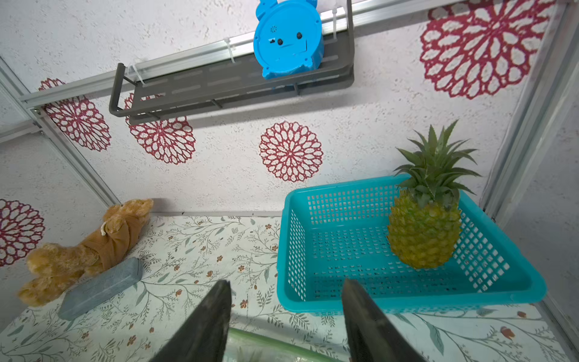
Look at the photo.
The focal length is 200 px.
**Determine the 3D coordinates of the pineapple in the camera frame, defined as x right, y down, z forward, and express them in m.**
(0.227, 0.060, 0.332)

